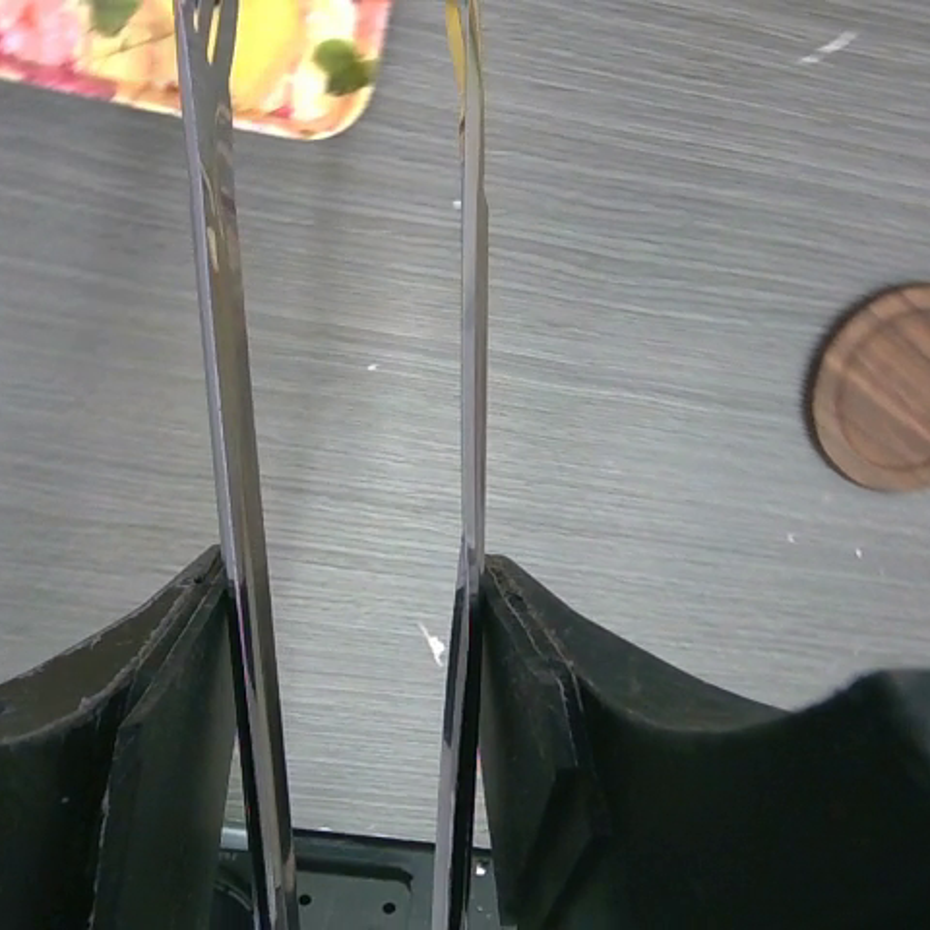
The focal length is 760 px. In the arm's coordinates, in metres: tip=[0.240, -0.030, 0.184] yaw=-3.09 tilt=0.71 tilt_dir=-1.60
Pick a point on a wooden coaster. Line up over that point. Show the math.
Wooden coaster: pixel (903, 396)
Where the gripper would land: (336, 443)
Error right in the image ≈ 0.243 m
Error up in the image ≈ 0.020 m
Image right, in the arm's axes = (cos(yaw), sin(yaw)) = (cos(-3.09), sin(-3.09)) = (-0.999, -0.052)
Image up, in the arm's axes = (-sin(yaw), cos(yaw)) = (0.052, -0.999)
Move = error right × image right + error up × image up = 0.243 × (-0.999, -0.052) + 0.020 × (0.052, -0.999) = (-0.242, -0.033) m
New position = tip + move = (0.240, -0.030) + (-0.242, -0.033) = (-0.002, -0.063) m
Distance to move = √((-0.242)² + (-0.033)²) = 0.244 m
Lined up to begin with (within 0.02 m)? 0.244 ≥ 0.02, so no
